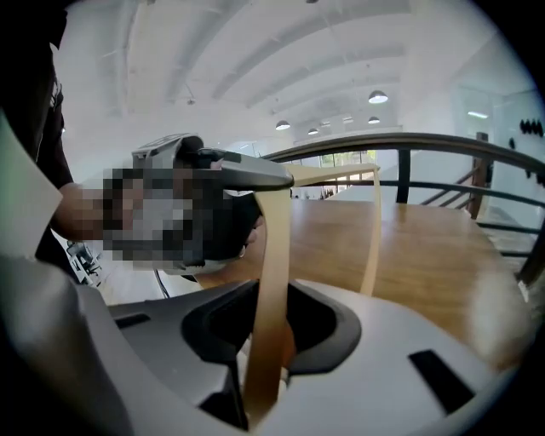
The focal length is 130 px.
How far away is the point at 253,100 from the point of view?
12.470 feet

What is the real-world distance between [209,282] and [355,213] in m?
0.512

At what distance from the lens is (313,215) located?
0.498 metres

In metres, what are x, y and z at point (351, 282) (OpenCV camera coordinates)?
(0.143, 0.121, 0.194)

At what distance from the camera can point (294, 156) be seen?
75.1 centimetres

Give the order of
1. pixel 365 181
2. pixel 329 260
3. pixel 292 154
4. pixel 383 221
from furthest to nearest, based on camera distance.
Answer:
pixel 292 154, pixel 365 181, pixel 383 221, pixel 329 260

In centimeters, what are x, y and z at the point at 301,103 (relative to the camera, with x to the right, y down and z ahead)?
(123.2, -469.0, 432.2)

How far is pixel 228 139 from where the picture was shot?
172.34 inches

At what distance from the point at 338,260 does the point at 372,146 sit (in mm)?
582

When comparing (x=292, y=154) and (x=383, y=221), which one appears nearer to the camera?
(x=383, y=221)

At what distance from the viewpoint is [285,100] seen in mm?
4028

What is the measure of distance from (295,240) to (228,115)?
534.7cm

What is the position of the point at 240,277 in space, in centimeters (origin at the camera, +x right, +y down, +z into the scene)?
(-7.2, 14.5, 27.7)

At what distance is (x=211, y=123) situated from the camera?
3.642 m

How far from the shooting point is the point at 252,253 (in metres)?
0.363

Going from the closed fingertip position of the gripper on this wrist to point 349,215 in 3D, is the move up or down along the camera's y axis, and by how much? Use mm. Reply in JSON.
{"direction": "up", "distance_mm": 53}

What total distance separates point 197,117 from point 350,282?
5.149m

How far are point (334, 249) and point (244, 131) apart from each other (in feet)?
18.702

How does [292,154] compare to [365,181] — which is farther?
[292,154]

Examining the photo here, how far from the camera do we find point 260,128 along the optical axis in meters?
4.976

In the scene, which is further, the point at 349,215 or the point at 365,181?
the point at 365,181

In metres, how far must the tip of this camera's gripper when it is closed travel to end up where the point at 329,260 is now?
0.213

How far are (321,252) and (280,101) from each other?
5.969 m

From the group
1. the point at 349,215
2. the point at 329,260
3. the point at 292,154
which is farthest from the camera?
the point at 292,154

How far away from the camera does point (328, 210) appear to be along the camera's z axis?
0.505 metres

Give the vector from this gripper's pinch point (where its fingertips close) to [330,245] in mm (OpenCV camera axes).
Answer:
(158, 26, 200)
